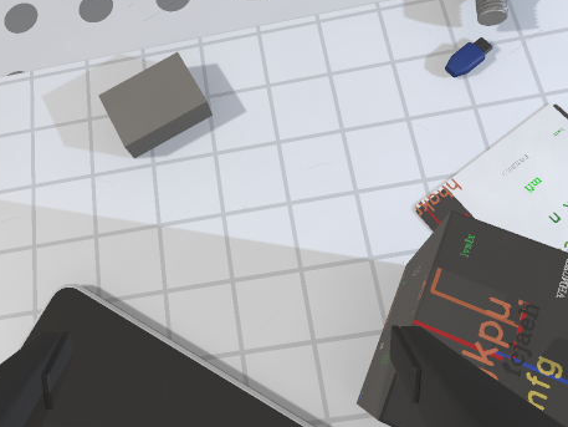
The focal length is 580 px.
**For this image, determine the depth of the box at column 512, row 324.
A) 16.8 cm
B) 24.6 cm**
A)

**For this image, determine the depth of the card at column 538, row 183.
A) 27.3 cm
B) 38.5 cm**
A)

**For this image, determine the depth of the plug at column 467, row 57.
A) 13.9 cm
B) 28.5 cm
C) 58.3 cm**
B)

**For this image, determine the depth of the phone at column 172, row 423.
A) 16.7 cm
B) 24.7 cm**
B)

